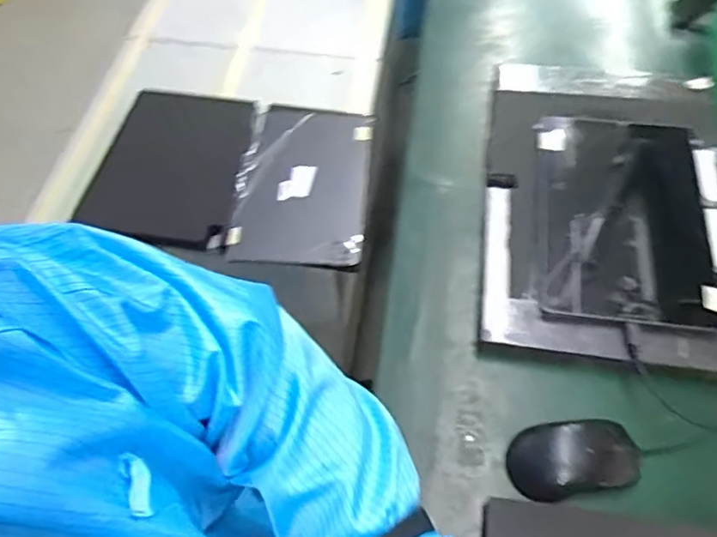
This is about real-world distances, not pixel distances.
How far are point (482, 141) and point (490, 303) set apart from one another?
0.22 meters

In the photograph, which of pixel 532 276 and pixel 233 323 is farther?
pixel 532 276

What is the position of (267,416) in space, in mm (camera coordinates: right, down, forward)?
(-58, 95, 365)

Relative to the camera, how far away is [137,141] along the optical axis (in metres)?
0.84

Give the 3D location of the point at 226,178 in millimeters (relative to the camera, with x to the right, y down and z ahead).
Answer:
(-194, -132, 845)

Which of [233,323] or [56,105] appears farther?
[56,105]

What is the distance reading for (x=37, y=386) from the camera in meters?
0.24

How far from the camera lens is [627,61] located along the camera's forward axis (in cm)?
75.3

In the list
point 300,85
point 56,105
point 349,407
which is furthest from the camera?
point 56,105

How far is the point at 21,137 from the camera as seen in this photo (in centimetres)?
155.0

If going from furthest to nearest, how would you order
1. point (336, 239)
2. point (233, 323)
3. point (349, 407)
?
point (336, 239) → point (349, 407) → point (233, 323)

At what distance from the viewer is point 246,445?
372mm

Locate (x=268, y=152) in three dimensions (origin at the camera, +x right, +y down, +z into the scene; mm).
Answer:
(-122, -158, 773)

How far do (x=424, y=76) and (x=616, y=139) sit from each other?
0.40 meters

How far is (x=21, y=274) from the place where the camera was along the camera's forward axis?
25.9cm

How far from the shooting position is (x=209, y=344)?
0.33 metres

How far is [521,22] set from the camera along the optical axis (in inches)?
31.32

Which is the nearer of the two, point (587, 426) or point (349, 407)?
point (349, 407)

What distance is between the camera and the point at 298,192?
0.75 m

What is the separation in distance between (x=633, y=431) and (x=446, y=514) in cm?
18.5

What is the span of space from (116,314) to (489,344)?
350mm

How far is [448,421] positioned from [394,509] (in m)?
0.16

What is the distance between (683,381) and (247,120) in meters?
0.64
